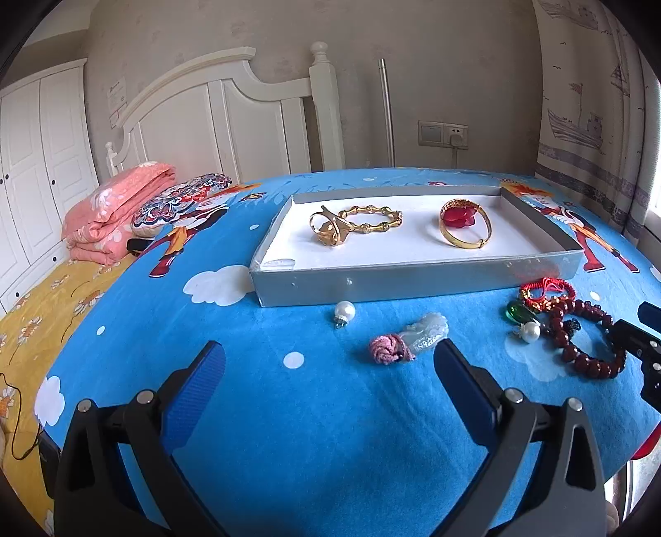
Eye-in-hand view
Q1. Tell me the distance from the camera to the point at (x=434, y=377).
1: 21.8cm
2: 12.2cm
3: 6.8cm
A1. 2

Q2. Could you estimate how far the point at (x=422, y=309) is from the camera?
1: 3.7cm
2: 7.8cm
3: 16.6cm
A2. 3

Q3. From this vantage point, how far off is the point at (x=358, y=239)?
1: 47.3cm
2: 89.1cm
3: 167.7cm
4: 25.1cm
A3. 4

Q4. What depth does the camera see the point at (x=122, y=334) at?
1: 24.2cm
2: 17.1cm
A4. 2

Q5. camera to the point at (x=402, y=70) distance pls
1: 134.0cm
2: 61.0cm
A5. 2

Q6. Estimate the camera's range to the point at (x=357, y=362).
1: 90.0cm
2: 48.2cm
3: 13.8cm
4: 25.8cm
A6. 3

Q7. Is the point at (x=124, y=317) at less than 10cm from the camera?
1: No
2: Yes
A7. 1

